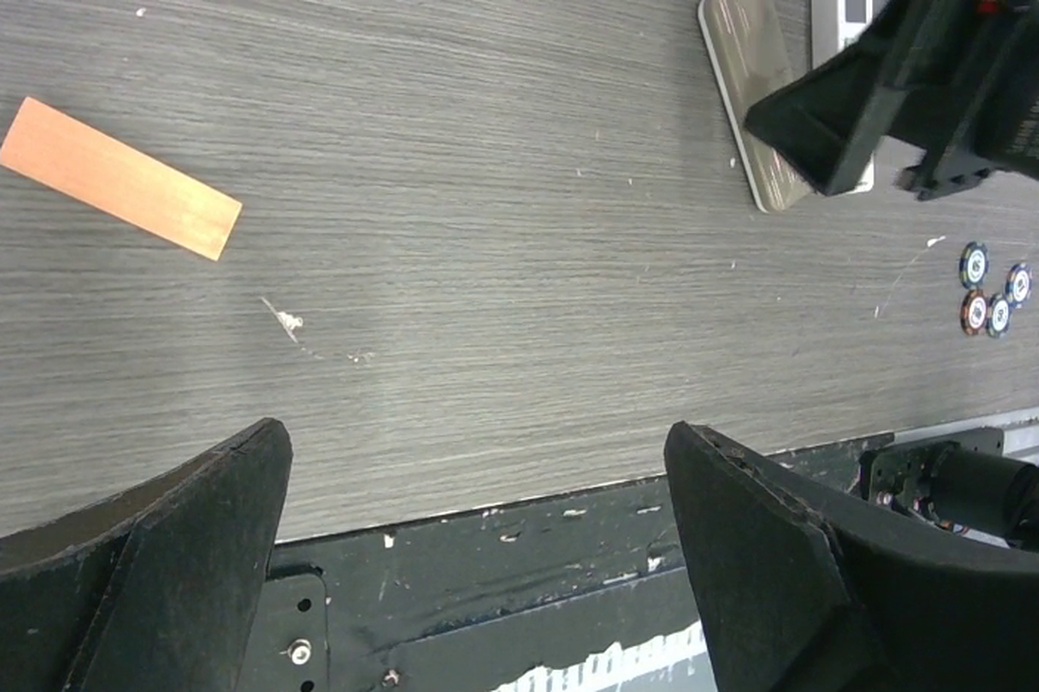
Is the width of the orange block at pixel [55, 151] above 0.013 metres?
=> Yes
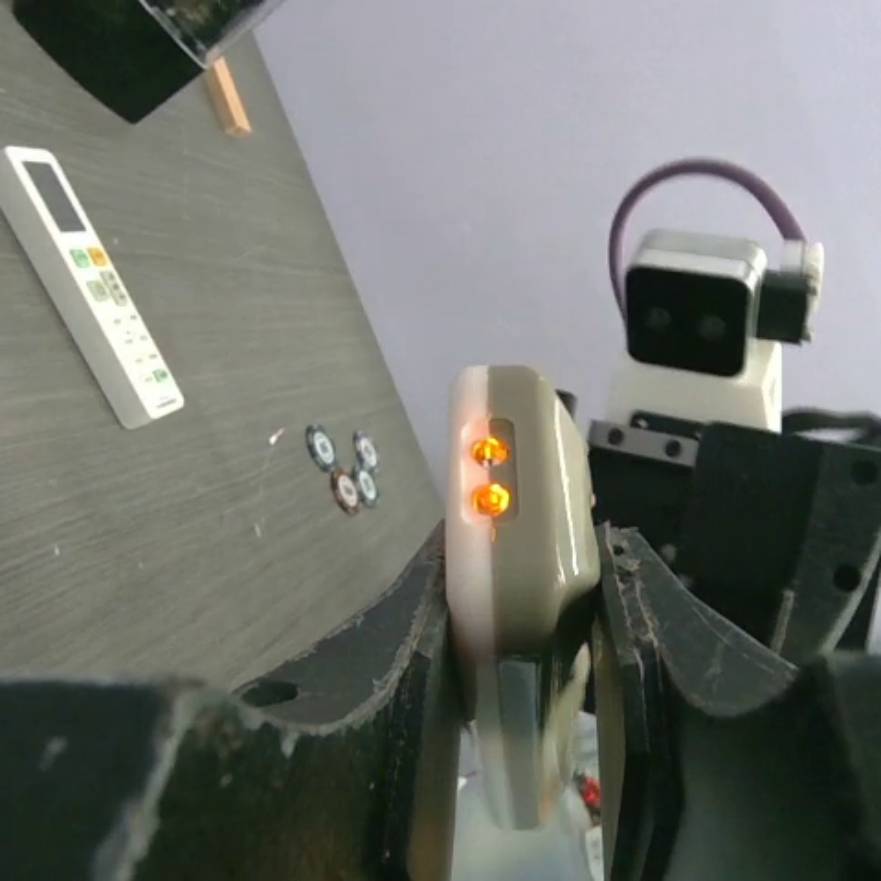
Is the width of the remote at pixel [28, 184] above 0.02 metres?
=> Yes
